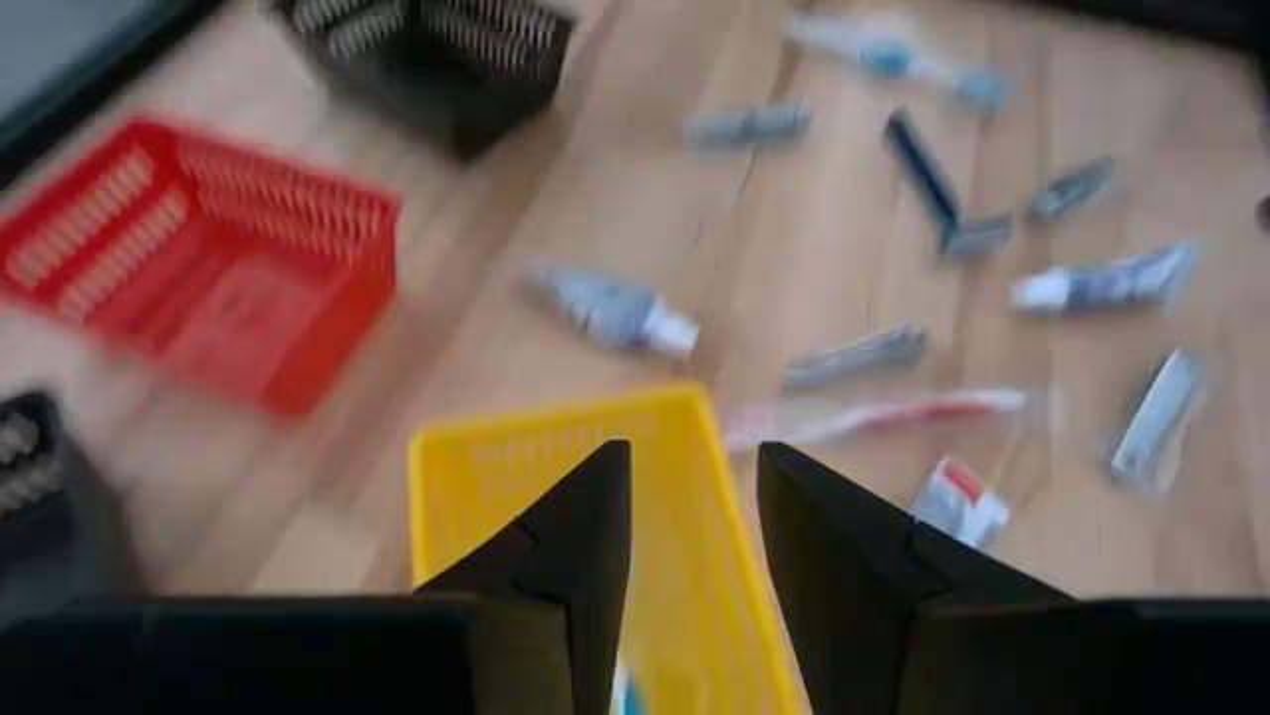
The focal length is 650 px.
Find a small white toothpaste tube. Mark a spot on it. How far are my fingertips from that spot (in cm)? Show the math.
Where the fingertips would meet: pixel (700, 476), depth ≈ 11.0 cm
Small white toothpaste tube: pixel (620, 310), depth ≈ 31.5 cm
Ahead = object depth − fingertip depth = 31.5 − 11.0 = 20.5 cm
Right of the fingertips ≈ -2.0 cm
Down from the fingertips ≈ -4.5 cm
Distance = √(ahead² + right² + down²) = √(20.5² + (-2.0)² + (-4.5)²) = 21.1 cm
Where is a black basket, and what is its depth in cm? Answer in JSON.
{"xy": [451, 62], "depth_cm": 42.9}
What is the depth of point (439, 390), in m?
0.306
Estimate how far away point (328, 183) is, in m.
0.298
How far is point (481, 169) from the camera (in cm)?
38.0
